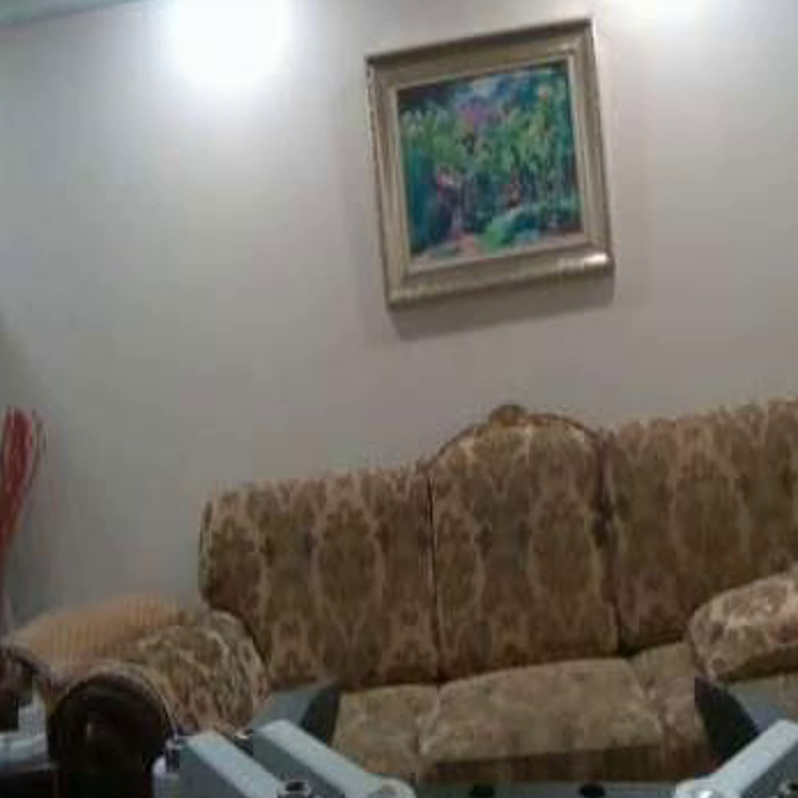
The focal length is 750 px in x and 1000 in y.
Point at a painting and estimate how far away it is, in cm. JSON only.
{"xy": [486, 125], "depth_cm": 261.2}
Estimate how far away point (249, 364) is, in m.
2.66
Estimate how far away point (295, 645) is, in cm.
228.0
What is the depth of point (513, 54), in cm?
258.1
